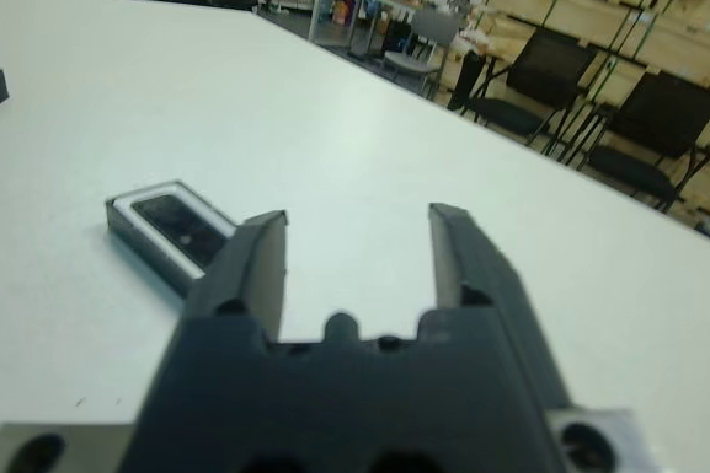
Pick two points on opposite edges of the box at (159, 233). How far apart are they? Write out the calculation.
Real size ~ 5.1 cm
Endpoints: (139, 255), (196, 194)
Size in pixels = sqrt((196 - 139)**2 + (255 - 194)**2) = 83 px
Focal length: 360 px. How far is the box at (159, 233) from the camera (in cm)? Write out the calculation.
Distance from the camera = focal length * real size / size in pixels = 360 * 5.1 / 83 = 22.1 cm
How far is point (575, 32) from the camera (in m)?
2.264
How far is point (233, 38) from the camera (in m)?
0.646
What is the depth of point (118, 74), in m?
0.410
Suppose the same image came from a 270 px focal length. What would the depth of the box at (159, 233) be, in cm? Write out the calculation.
Distance from the camera = focal length * real size / size in pixels = 270 * 5.1 / 83 = 16.6 cm
